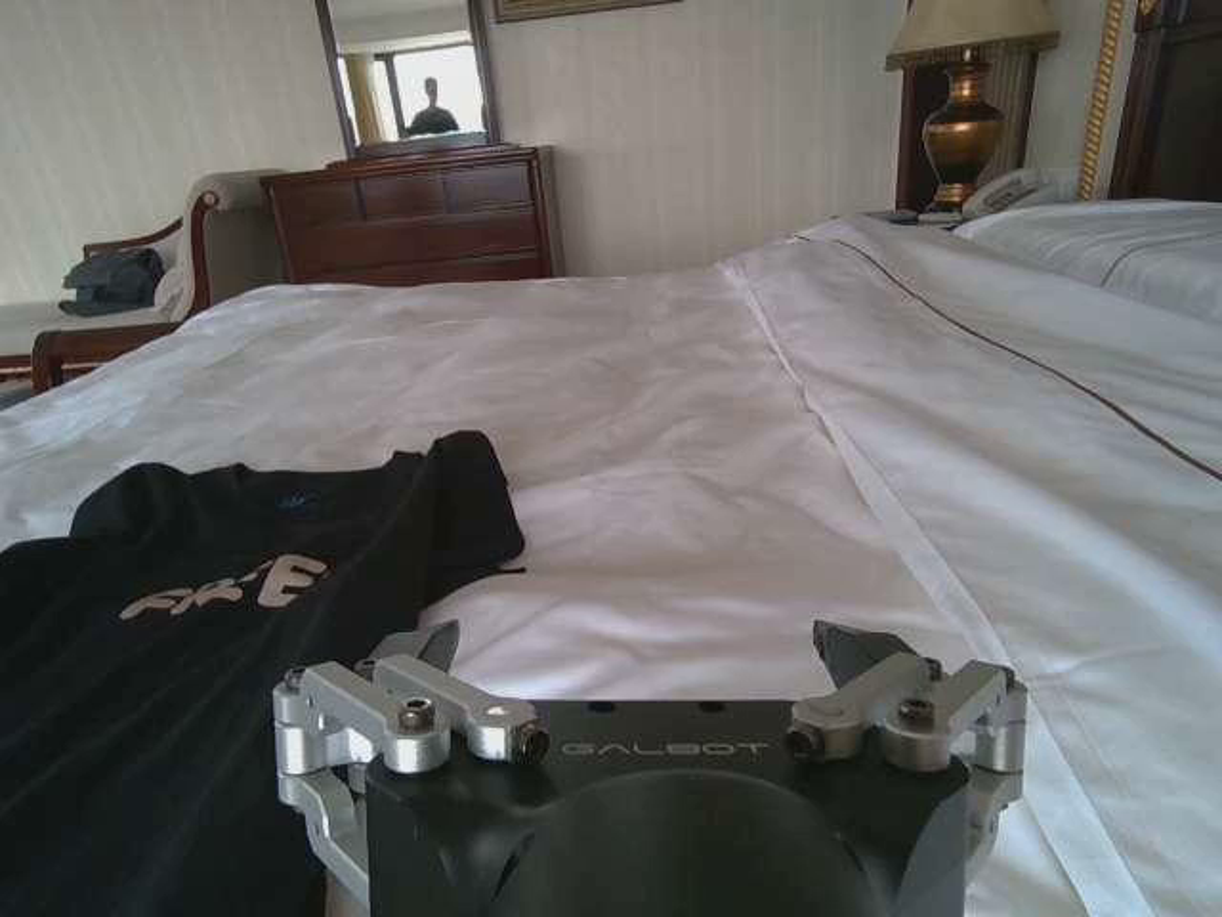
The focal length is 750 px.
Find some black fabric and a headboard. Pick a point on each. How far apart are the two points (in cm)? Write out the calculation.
Black fabric: at (111, 281), depth ≈ 319.4 cm
Headboard: at (1169, 148), depth ≈ 155.7 cm
Offset across the image ≈ 330.5 cm
Depth offset = 319.4 − 155.7 = 163.7 cm
Total distance = √(offset across the image² + depth offset²) = √(330.5² + 163.7²) = 368.8 cm
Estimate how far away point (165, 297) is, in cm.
318.2
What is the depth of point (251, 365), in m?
1.140
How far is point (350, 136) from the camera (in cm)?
336.1
